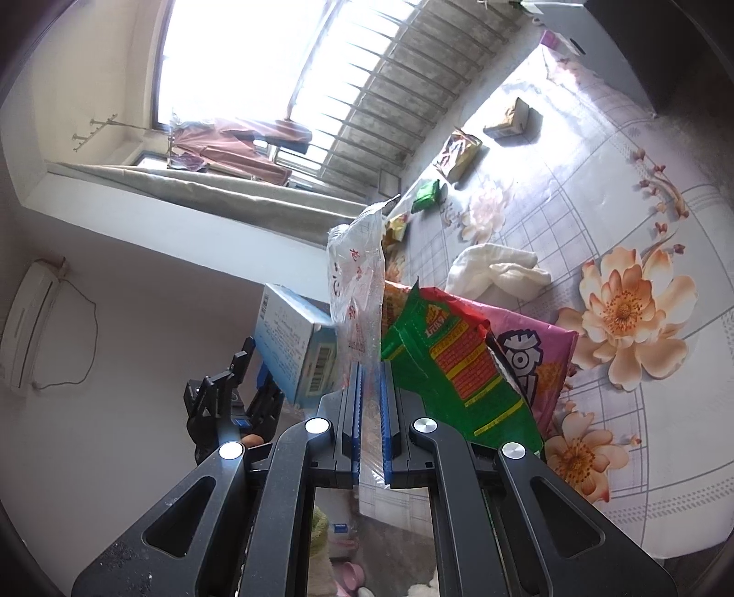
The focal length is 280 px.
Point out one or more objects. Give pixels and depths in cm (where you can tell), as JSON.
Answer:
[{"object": "clear plastic bag", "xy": [358, 285]}, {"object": "wall air conditioner", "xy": [28, 322]}, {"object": "small brown packet", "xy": [509, 120], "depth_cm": 28.9}, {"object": "green wrapper", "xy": [441, 363]}, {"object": "crumpled tissue", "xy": [496, 271], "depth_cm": 25.8}, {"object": "gold wrapper", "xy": [459, 152], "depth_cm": 40.6}]

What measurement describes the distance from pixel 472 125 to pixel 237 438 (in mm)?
606

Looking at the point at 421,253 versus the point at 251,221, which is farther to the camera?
the point at 251,221

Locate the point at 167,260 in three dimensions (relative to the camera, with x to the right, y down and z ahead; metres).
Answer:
(-0.890, -0.178, 0.963)

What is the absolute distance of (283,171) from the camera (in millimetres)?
1501

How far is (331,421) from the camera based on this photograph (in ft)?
0.275

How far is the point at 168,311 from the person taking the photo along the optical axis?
1215mm

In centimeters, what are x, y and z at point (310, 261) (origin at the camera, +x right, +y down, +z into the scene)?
(-30.4, -19.0, 130.2)

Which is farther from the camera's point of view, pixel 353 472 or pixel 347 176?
pixel 347 176

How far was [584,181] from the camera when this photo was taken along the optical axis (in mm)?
204

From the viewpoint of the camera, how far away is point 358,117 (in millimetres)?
1763

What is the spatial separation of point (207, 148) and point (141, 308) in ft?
3.370

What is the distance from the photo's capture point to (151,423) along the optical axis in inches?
49.71

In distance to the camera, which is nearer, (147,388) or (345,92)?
(147,388)

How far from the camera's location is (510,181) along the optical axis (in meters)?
0.312

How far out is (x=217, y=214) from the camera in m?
1.186

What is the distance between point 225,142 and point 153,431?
1.913 meters

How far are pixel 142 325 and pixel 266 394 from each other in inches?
60.75
